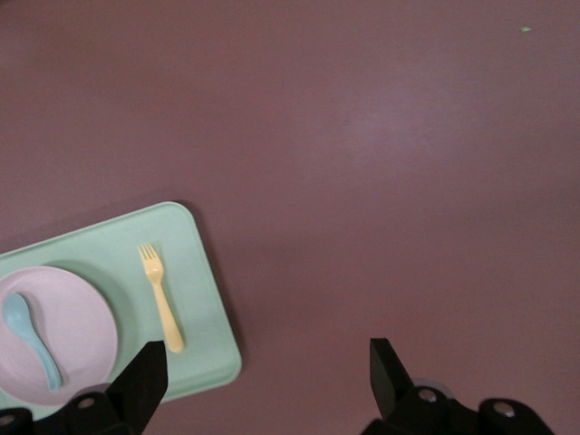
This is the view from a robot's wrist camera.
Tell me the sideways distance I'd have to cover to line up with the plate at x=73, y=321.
29.2 cm left
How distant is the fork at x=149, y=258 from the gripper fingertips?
36.5 cm
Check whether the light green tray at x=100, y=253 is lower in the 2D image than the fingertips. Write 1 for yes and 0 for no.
0
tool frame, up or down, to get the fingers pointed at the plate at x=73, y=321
down
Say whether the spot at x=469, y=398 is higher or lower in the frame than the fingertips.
lower
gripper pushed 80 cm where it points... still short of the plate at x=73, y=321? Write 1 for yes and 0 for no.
0
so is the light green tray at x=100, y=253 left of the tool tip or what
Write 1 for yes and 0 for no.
1
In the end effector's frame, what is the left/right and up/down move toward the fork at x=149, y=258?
18.1 cm left / 3.1 cm down
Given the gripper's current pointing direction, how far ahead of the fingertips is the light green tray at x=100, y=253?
32.0 cm
